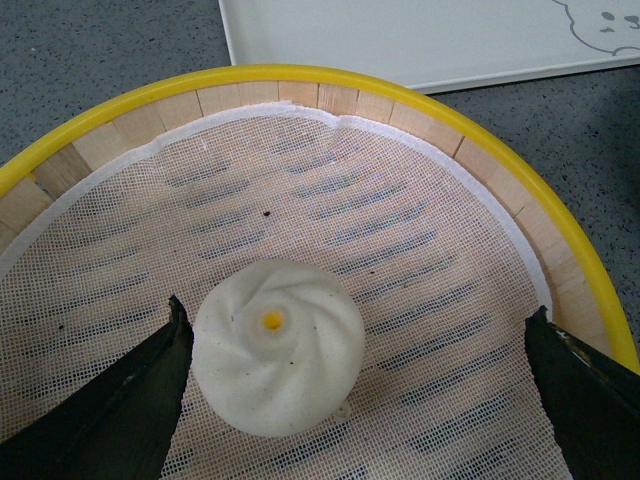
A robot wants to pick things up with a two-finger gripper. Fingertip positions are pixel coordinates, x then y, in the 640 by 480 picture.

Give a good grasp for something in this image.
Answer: [[172, 362], [391, 338]]

